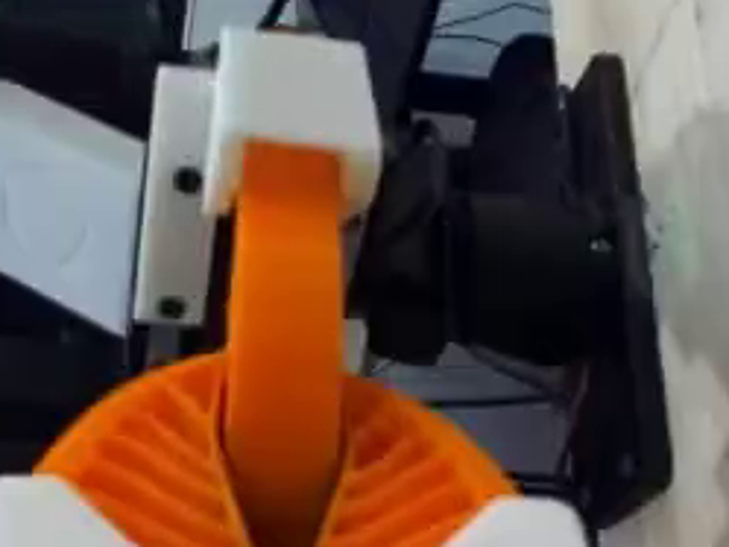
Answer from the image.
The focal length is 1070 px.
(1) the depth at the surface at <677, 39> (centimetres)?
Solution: Close to 43.5 cm.
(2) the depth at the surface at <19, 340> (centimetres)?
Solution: Close to 324.5 cm.
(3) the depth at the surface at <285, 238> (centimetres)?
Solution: Close to 15.6 cm.
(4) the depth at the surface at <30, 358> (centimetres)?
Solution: Close to 324.0 cm.
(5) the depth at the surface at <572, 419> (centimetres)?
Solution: Close to 46.7 cm.
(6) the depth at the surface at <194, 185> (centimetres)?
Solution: Close to 27.2 cm.
